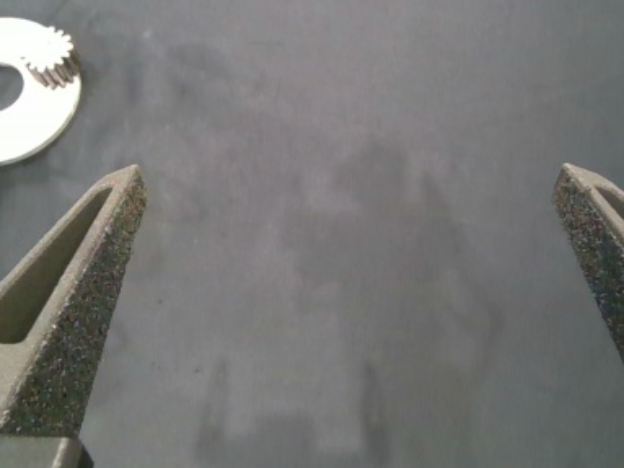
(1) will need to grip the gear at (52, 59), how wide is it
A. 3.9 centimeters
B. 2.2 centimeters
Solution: A. 3.9 centimeters
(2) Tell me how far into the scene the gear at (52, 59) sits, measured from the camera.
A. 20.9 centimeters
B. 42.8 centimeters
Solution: B. 42.8 centimeters
